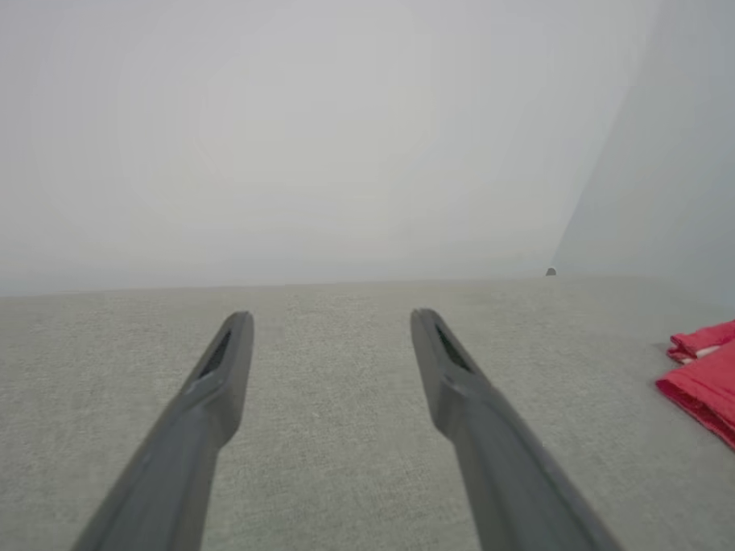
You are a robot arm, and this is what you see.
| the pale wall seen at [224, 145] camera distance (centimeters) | 44.5 |
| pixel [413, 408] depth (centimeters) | 26.0 |
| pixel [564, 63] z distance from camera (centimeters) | 59.2 |
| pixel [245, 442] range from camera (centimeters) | 21.5 |
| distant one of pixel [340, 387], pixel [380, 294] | pixel [380, 294] |
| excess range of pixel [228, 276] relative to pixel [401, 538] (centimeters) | 34.0 |
